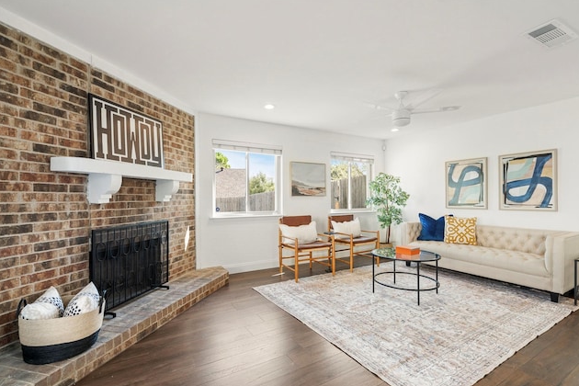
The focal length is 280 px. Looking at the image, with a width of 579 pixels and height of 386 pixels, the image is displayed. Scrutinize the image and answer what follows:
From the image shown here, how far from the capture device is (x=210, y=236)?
426 cm

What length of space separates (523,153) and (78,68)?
17.6ft

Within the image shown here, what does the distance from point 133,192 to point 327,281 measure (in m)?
2.68

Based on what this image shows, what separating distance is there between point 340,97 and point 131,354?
11.0 ft

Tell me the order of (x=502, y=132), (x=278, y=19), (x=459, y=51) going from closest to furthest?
(x=278, y=19), (x=459, y=51), (x=502, y=132)

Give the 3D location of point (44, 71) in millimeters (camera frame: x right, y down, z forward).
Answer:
(-1824, -907, 2101)

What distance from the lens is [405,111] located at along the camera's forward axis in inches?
130

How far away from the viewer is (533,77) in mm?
2962

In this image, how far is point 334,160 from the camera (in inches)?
222

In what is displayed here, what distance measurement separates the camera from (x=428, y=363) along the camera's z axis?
2.00 metres

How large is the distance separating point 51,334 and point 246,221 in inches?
115

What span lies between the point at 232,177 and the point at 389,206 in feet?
10.1

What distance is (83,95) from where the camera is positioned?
7.90ft

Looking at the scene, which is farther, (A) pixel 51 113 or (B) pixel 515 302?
(B) pixel 515 302

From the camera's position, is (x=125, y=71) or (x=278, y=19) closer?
(x=278, y=19)

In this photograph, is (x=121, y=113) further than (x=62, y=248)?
Yes

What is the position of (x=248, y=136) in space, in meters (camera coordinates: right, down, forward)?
(-0.66, -0.92, 4.59)

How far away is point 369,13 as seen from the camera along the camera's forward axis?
6.26 feet

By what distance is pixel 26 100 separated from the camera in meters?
1.98

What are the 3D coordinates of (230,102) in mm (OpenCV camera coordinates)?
(-783, -1197, 3733)

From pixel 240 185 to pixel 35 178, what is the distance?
2.78 meters

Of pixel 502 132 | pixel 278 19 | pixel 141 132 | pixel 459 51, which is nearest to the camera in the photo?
pixel 278 19

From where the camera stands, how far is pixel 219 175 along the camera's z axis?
4448 mm
